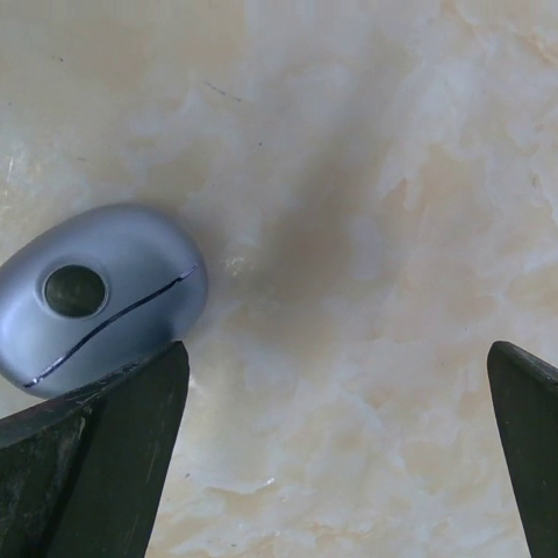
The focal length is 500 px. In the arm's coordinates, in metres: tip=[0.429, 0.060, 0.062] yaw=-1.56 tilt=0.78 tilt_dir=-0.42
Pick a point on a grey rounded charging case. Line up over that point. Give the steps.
Grey rounded charging case: at (99, 290)
Going straight down, the gripper lands at: (295, 318)
Offset right in the image ≈ -0.064 m
Offset up in the image ≈ 0.020 m
Image right, in the arm's axes = (cos(yaw), sin(yaw)) = (cos(-1.56), sin(-1.56)) = (0.011, -1.000)
Image up, in the arm's axes = (-sin(yaw), cos(yaw)) = (1.000, 0.011)
Move = offset right * image right + offset up * image up = -0.064 * (0.011, -1.000) + 0.020 * (1.000, 0.011) = (0.019, 0.064) m
New position = tip + move = (0.429, 0.060) + (0.019, 0.064) = (0.448, 0.124) m
Length of the move = sqrt(0.019^2 + 0.064^2) = 0.067 m
Lined up before moving (within 0.02 m)? 0.067 >= 0.02, so no
